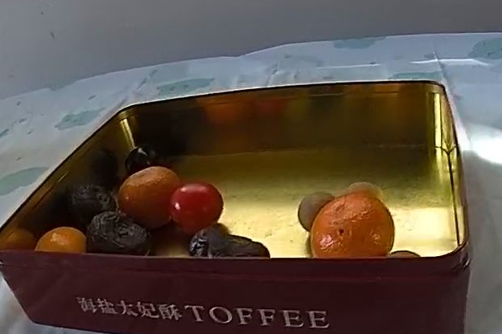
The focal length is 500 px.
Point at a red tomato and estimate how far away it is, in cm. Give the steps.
Pixel: (197, 205)
Edges: (171, 217), (220, 192)
Span in the image = sqrt((220 - 171)**2 + (217 - 192)**2) = 55 px
Real span ~ 3.1 cm
Distance = focal length * real span / span in the image = 500 * 3.1 / 55 = 28.2 cm
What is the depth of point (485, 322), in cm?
20.1
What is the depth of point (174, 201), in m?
0.277
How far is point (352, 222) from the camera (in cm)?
22.1
